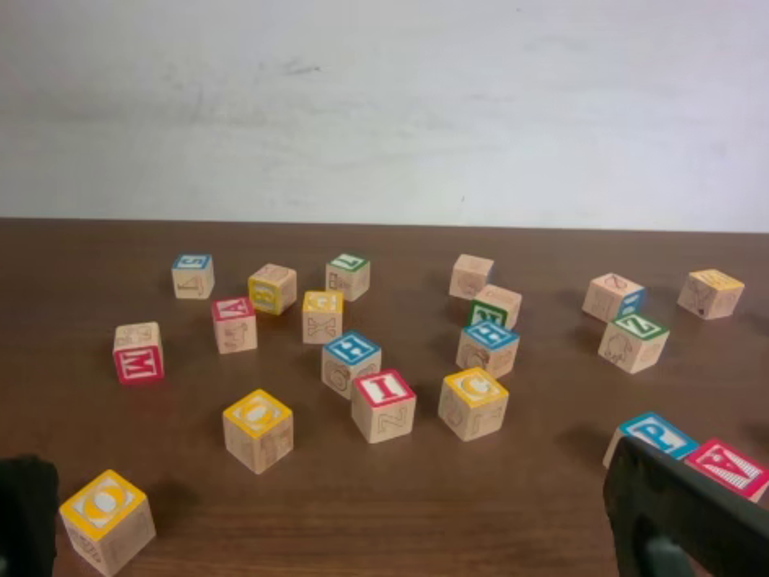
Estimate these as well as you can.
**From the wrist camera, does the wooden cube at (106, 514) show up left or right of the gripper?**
Left.

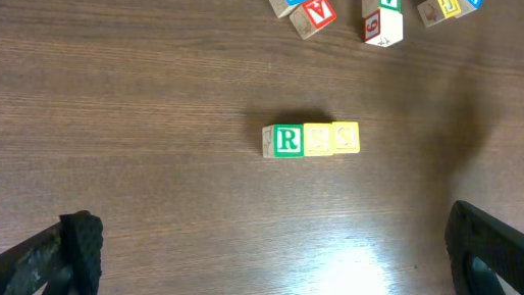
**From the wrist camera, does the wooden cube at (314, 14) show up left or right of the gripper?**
Right.

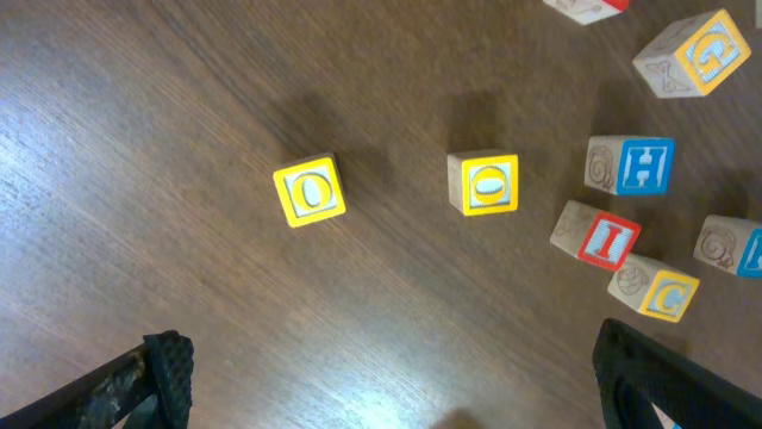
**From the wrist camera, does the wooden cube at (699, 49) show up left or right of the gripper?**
Right.

